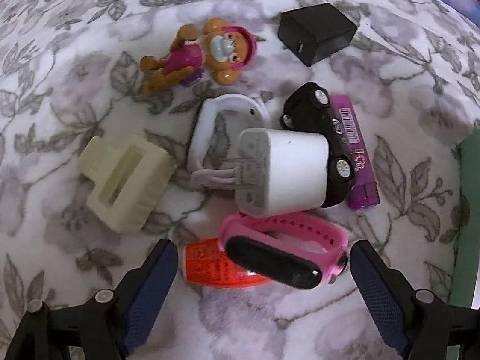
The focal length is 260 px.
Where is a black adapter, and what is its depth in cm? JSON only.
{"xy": [316, 33], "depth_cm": 16.7}
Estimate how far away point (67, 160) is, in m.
0.153
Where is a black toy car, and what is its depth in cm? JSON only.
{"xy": [325, 123], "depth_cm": 14.2}
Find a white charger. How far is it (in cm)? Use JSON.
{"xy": [284, 173], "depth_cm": 11.9}
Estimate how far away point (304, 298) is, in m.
0.141
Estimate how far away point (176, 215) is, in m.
0.150
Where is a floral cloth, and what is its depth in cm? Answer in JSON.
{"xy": [254, 333], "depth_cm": 13.2}
